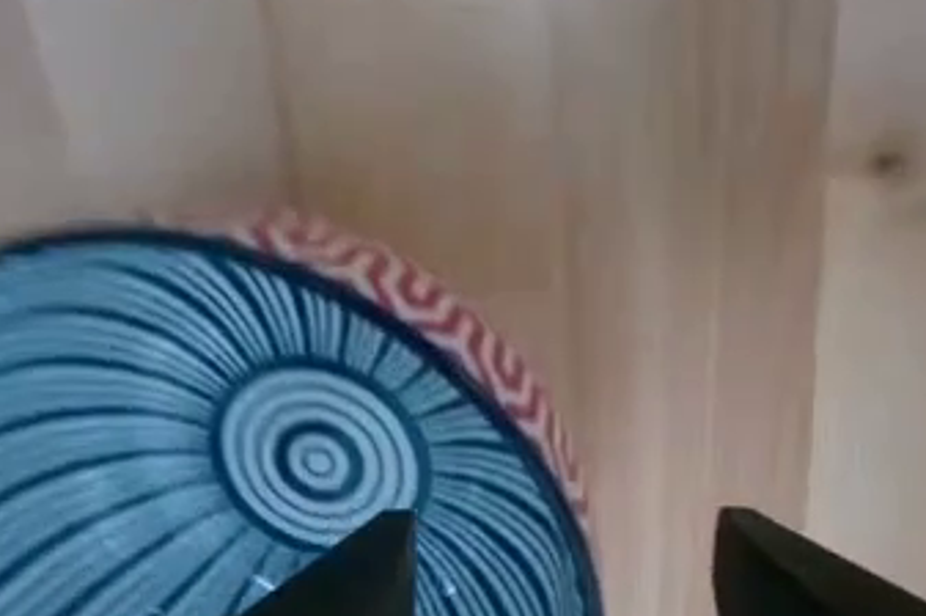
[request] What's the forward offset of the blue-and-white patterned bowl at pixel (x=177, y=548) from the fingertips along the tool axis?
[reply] 0.054 m along the approach axis.
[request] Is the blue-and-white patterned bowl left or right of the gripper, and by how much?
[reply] 0.073 m left, more or less.
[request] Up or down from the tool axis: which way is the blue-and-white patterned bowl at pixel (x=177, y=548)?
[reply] Move down.
